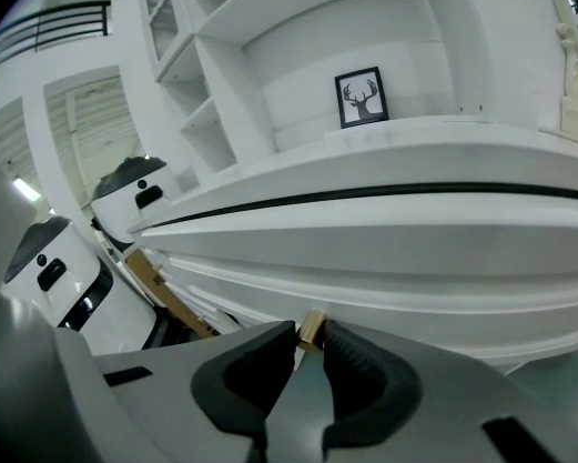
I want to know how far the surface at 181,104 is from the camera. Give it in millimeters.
Roughly 586 millimeters.
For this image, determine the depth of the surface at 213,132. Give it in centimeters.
The surface at 213,132 sits about 72.7 centimeters away.
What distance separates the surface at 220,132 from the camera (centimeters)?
The camera is 75.5 centimeters from the surface at 220,132.
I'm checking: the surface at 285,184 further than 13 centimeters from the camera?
No
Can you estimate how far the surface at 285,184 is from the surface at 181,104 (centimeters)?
roughly 87.0 centimeters
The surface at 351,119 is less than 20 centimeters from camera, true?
No
